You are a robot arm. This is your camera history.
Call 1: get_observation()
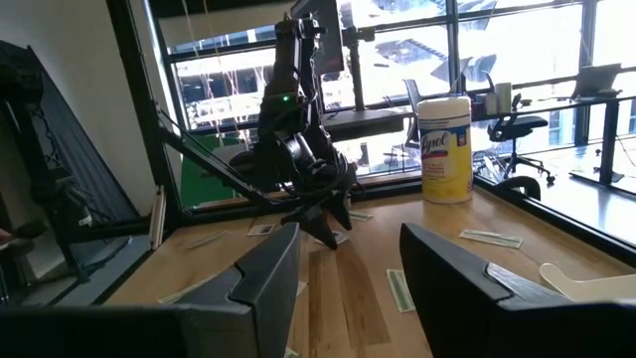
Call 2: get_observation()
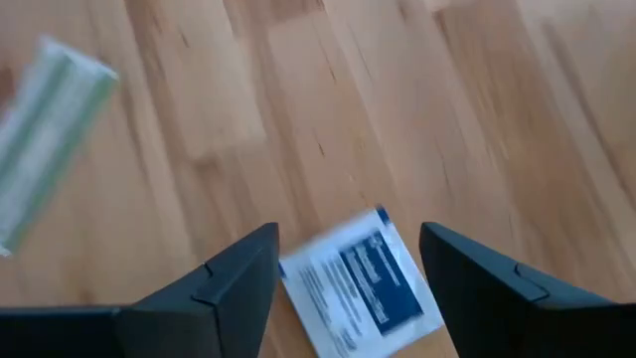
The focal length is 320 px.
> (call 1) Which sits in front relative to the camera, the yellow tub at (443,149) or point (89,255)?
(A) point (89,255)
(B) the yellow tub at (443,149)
B
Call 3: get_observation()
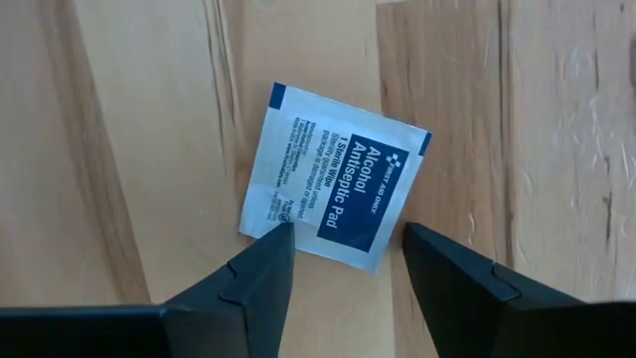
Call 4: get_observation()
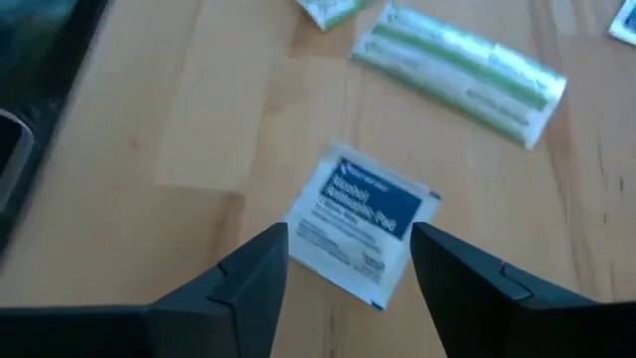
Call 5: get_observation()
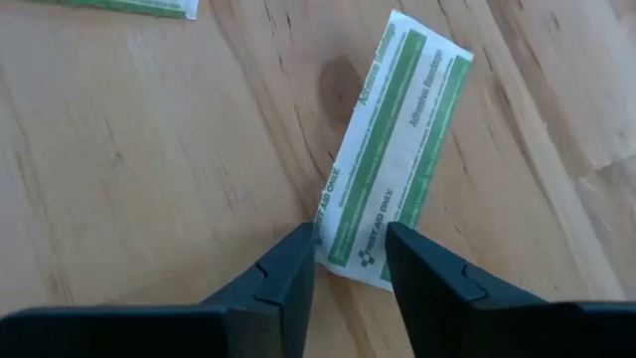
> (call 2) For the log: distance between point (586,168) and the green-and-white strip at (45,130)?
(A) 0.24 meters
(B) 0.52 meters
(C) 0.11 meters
A
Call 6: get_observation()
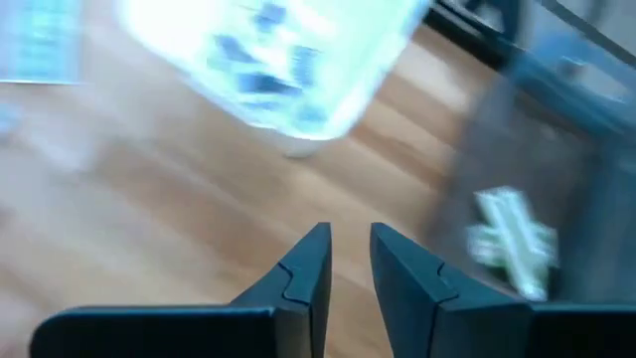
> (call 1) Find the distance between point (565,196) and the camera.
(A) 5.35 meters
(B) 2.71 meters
B
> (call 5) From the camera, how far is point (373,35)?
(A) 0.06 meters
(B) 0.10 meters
B
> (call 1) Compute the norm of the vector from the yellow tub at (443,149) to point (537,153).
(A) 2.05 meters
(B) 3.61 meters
B
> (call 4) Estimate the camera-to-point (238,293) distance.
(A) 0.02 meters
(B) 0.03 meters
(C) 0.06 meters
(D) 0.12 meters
C
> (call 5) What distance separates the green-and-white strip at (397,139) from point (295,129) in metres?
0.03 meters
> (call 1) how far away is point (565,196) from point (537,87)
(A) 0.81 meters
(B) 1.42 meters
B
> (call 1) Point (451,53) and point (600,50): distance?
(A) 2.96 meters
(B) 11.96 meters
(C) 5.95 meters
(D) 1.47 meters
D
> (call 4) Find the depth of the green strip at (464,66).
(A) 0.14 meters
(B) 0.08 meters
A
